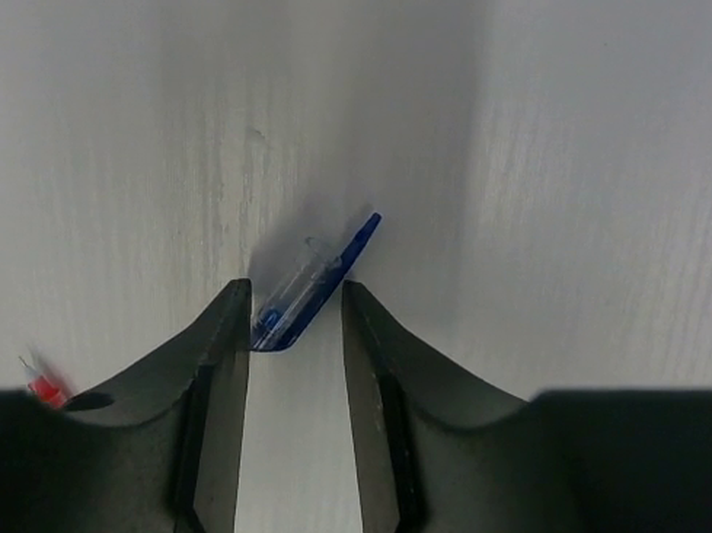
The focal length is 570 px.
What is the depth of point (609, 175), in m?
0.13
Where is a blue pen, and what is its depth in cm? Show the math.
Location: (299, 299)
Edges: (298, 270), (332, 293)
Apparent span = sqrt((332 - 298)^2 + (293 - 270)^2) = 41 px
Physical span ≈ 1.1 cm
Depth = focal length * physical span / apparent span = 570 * 1.1 / 41 = 15.3 cm
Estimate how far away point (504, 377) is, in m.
0.15
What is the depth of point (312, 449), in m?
0.17
